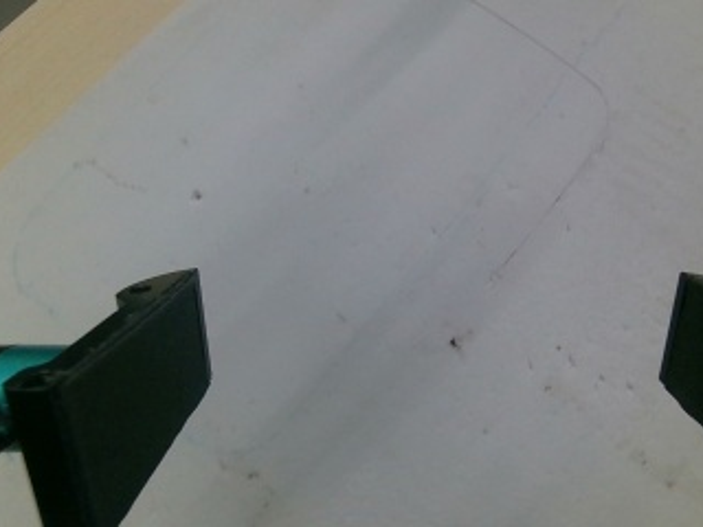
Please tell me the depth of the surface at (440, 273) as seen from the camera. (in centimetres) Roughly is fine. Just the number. 24
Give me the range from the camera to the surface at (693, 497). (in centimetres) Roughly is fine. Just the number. 21
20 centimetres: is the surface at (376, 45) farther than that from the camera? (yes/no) Yes.
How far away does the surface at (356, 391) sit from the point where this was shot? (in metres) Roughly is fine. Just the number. 0.23
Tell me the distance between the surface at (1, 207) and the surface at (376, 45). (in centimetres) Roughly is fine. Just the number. 22
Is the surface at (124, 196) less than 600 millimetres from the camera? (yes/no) Yes.
